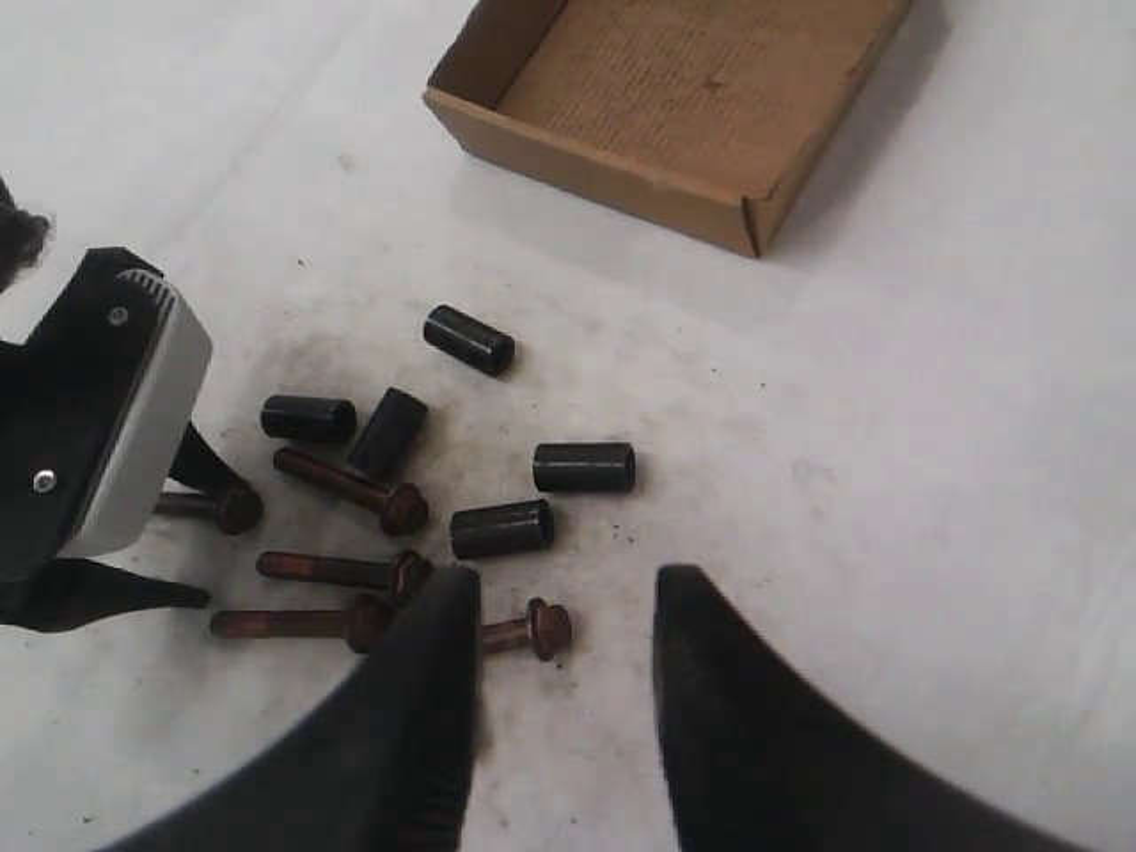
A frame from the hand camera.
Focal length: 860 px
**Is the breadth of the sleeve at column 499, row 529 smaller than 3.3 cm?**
yep

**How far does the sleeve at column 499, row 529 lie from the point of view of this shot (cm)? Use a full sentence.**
The depth of the sleeve at column 499, row 529 is 30.0 cm.

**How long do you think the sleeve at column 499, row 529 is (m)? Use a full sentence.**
The longest measurement of the sleeve at column 499, row 529 is around 0.037 m.

